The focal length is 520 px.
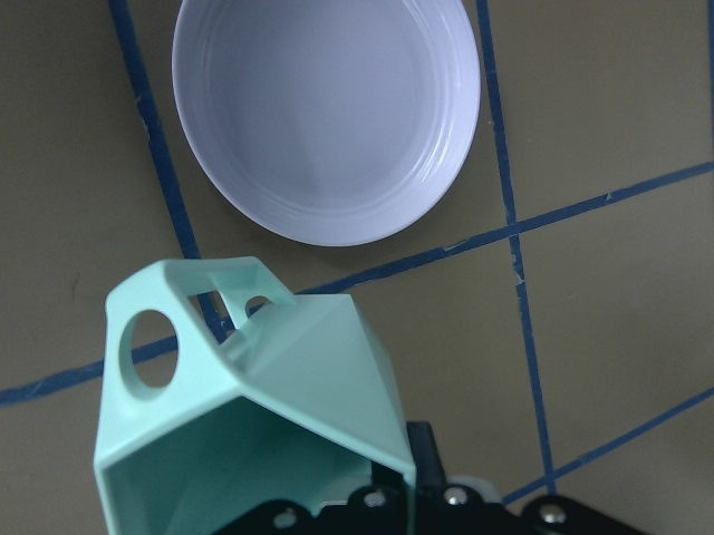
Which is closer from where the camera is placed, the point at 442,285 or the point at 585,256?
the point at 442,285

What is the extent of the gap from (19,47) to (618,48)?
0.428m

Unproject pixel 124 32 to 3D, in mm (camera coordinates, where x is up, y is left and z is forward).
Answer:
(135, 134, 294)

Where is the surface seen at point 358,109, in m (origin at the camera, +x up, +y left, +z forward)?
(0.108, 0.001, 0.349)

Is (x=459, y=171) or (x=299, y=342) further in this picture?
(x=459, y=171)

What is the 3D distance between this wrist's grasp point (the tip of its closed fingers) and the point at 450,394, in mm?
274

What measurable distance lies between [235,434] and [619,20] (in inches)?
17.09

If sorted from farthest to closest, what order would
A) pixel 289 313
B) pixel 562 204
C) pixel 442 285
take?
1. pixel 562 204
2. pixel 442 285
3. pixel 289 313

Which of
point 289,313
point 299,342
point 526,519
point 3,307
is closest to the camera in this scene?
point 526,519

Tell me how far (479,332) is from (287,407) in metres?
0.316

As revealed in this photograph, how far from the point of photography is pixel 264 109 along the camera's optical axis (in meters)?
0.325

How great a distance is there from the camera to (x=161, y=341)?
332 mm

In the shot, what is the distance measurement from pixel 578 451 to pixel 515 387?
10.9 cm

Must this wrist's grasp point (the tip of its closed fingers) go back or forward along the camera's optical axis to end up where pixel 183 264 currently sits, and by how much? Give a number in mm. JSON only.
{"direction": "forward", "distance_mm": 22}

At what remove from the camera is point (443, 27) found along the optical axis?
0.350m

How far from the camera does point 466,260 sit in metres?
0.407

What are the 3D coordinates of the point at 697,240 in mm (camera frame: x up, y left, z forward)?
(28, -327, 499)

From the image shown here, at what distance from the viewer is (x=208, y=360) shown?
0.129 metres

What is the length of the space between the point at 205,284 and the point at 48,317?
0.556ft

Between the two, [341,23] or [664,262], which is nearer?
[341,23]

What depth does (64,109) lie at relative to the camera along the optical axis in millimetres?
290

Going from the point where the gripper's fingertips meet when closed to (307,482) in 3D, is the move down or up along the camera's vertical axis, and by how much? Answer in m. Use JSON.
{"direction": "down", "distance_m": 0.021}

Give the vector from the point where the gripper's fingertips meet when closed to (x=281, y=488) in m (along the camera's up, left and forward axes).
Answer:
(-0.022, 0.041, 0.027)

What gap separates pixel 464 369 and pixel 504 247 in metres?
0.105

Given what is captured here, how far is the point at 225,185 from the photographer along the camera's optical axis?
30.6 cm

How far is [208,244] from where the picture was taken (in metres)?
0.333

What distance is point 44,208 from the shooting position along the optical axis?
0.296 m
